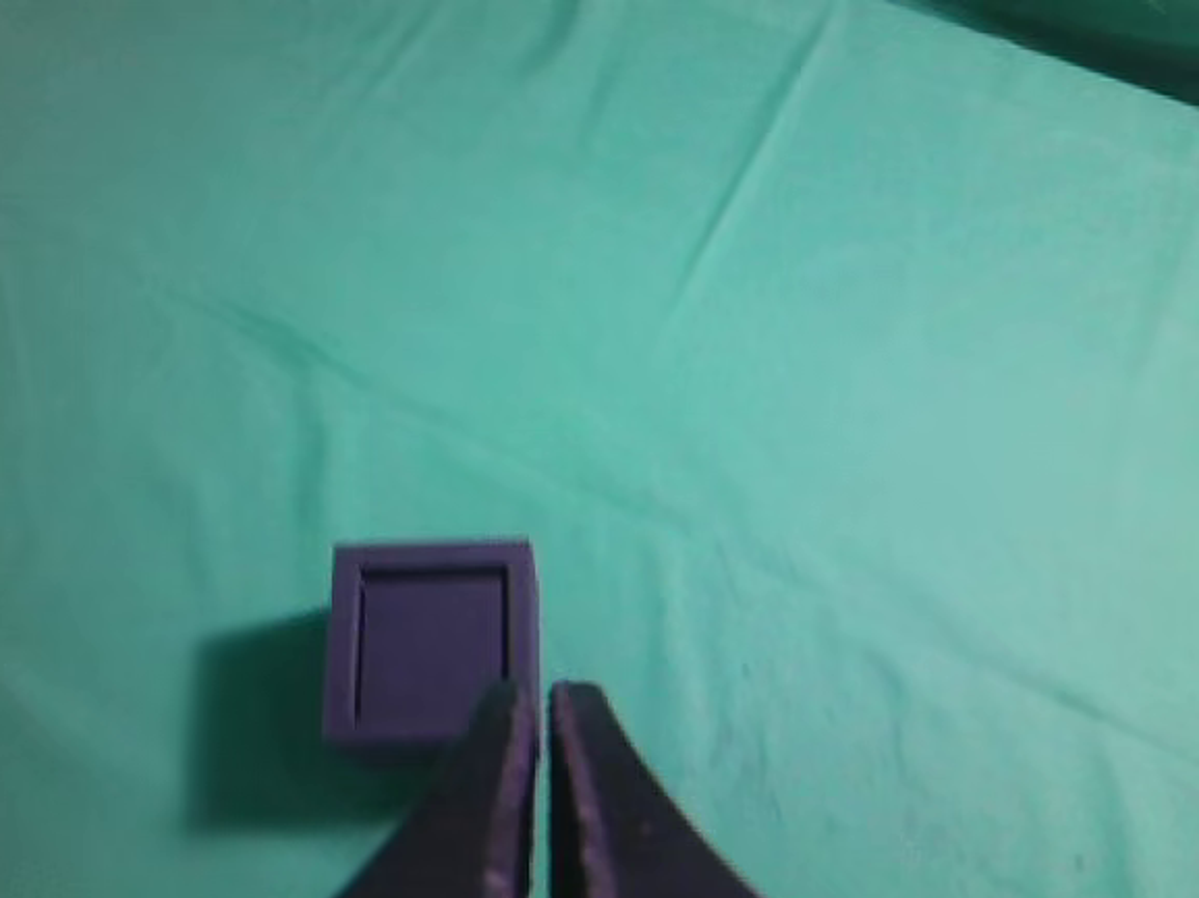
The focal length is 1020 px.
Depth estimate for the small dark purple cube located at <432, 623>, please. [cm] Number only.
40.8
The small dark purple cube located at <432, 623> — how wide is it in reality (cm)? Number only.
8.3
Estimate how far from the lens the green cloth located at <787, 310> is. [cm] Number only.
55.0
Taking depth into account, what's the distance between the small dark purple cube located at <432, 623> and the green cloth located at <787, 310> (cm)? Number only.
27.0
